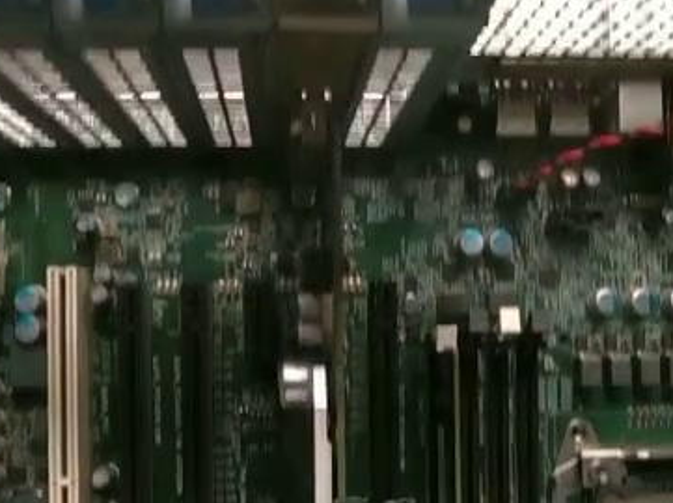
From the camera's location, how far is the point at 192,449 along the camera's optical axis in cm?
23.6

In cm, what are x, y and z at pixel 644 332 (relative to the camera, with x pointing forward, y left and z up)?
(25.1, -10.6, -2.8)

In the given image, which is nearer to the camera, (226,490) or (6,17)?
(6,17)

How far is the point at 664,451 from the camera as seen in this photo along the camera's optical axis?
24.5cm

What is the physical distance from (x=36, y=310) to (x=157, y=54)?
114mm

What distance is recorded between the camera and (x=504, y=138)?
24.7cm

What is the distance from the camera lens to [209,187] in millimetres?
247

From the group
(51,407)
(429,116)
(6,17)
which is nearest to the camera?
(6,17)

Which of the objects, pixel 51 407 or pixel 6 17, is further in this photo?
pixel 51 407

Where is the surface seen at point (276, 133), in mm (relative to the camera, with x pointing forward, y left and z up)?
(224, 18, 35)

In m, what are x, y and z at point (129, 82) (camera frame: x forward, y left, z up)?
(0.172, 0.048, 0.039)

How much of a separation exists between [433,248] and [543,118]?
0.181 ft

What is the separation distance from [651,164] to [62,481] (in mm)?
221

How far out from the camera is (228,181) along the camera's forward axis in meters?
0.247

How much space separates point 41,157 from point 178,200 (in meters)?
0.047

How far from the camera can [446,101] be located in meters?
0.240

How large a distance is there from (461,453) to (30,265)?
155 mm

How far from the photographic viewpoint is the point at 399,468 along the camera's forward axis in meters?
0.239

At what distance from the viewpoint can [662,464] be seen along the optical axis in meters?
0.246

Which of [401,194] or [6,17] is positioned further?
[401,194]

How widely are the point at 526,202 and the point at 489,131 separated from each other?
2.8 cm

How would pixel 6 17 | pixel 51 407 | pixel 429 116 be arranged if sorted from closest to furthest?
1. pixel 6 17
2. pixel 51 407
3. pixel 429 116

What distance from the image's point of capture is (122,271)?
0.792 feet
